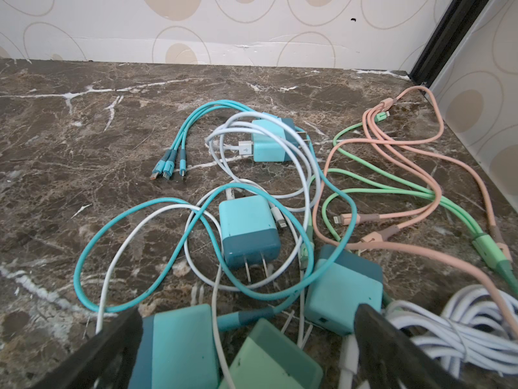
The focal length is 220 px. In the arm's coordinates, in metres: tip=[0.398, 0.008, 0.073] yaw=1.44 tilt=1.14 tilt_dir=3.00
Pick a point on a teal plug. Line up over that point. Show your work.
Teal plug: at (182, 346)
Spot straight below the gripper: (247, 332)
Error right in the picture ≈ -0.036 m
Error up in the picture ≈ -0.007 m
Picture right, in the arm's axes = (cos(yaw), sin(yaw)) = (cos(1.44), sin(1.44)) = (0.130, 0.991)
Picture up, in the arm's axes = (-sin(yaw), cos(yaw)) = (-0.991, 0.130)
Move = error right × picture right + error up × picture up = -0.036 × (0.130, 0.991) + (-0.007) × (-0.991, 0.130) = (0.002, -0.037) m
New position = tip + move = (0.398, 0.008) + (0.002, -0.037) = (0.400, -0.029) m
Distance to move = √(0.002² + (-0.037)²) = 0.037 m
Already lined up (within 0.02 m)? 0.037 ≥ 0.02, so no
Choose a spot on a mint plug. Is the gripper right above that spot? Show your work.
Mint plug: at (271, 357)
Spot straight below the gripper: (247, 332)
Error right in the picture ≈ 0.013 m
Error up in the picture ≈ -0.011 m
Picture right, in the arm's axes = (cos(yaw), sin(yaw)) = (cos(1.44), sin(1.44)) = (0.130, 0.991)
Picture up, in the arm's axes = (-sin(yaw), cos(yaw)) = (-0.991, 0.130)
Move = error right × picture right + error up × picture up = 0.013 × (0.130, 0.991) + (-0.011) × (-0.991, 0.130) = (0.013, 0.011) m
New position = tip + move = (0.398, 0.008) + (0.013, 0.011) = (0.411, 0.019) m
Distance to move = √(0.013² + 0.011²) = 0.017 m
Lined up (within 0.02 m)? 0.017 < 0.02, so yes
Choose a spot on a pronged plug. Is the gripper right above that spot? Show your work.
Pronged plug: at (249, 232)
Spot straight below the gripper: (247, 332)
Error right in the picture ≈ 0.000 m
Error up in the picture ≈ 0.058 m
Picture right, in the arm's axes = (cos(yaw), sin(yaw)) = (cos(1.44), sin(1.44)) = (0.130, 0.991)
Picture up, in the arm's axes = (-sin(yaw), cos(yaw)) = (-0.991, 0.130)
Move = error right × picture right + error up × picture up = 0.000 × (0.130, 0.991) + 0.058 × (-0.991, 0.130) = (-0.057, 0.008) m
New position = tip + move = (0.398, 0.008) + (-0.057, 0.008) = (0.341, 0.016) m
Distance to move = √((-0.057)² + 0.008²) = 0.058 m
Lined up (within 0.02 m)? 0.058 ≥ 0.02, so no
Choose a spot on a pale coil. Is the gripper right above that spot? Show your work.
Pale coil: at (475, 327)
Spot straight below the gripper: (247, 332)
Error right in the picture ≈ 0.153 m
Error up in the picture ≈ 0.006 m
Picture right, in the arm's axes = (cos(yaw), sin(yaw)) = (cos(1.44), sin(1.44)) = (0.130, 0.991)
Picture up, in the arm's axes = (-sin(yaw), cos(yaw)) = (-0.991, 0.130)
Move = error right × picture right + error up × picture up = 0.153 × (0.130, 0.991) + 0.006 × (-0.991, 0.130) = (0.014, 0.152) m
New position = tip + move = (0.398, 0.008) + (0.014, 0.152) = (0.412, 0.160) m
Distance to move = √(0.014² + 0.152²) = 0.153 m
Lined up (within 0.02 m)? 0.153 ≥ 0.02, so no
